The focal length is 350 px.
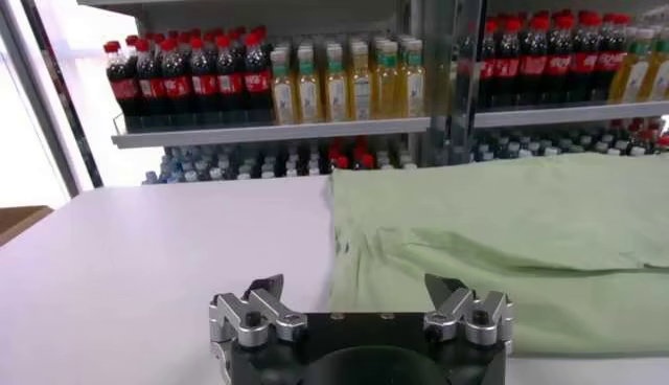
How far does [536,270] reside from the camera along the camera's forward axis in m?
0.28

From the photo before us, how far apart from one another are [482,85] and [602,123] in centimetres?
59.6

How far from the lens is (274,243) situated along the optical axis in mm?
334

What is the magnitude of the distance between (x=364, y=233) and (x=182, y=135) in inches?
30.70

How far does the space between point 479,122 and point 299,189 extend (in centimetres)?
72.4

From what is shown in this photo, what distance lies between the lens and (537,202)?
0.38 m

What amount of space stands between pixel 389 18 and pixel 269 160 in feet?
2.06

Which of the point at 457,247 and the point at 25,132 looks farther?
the point at 25,132

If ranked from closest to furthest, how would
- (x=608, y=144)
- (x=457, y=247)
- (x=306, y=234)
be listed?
(x=457, y=247)
(x=306, y=234)
(x=608, y=144)

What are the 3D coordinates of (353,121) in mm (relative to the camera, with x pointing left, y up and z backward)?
(-54, 212, -963)

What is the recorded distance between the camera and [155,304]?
26.8 centimetres

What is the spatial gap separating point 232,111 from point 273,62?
0.571ft

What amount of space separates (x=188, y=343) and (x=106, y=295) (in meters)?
0.10

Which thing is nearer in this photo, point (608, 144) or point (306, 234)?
point (306, 234)

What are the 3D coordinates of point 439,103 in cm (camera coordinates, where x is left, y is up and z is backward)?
(-26.9, 24.3, -88.3)

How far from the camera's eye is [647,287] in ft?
0.86

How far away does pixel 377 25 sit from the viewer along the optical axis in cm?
117.1

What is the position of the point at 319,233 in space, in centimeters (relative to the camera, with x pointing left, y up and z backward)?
(1.5, -3.6, -34.6)

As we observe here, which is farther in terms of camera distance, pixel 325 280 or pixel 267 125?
pixel 267 125

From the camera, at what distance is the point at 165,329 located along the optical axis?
247 mm

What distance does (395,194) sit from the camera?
0.41 meters

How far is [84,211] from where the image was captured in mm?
406

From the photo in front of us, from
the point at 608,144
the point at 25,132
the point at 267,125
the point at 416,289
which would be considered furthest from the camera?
the point at 25,132
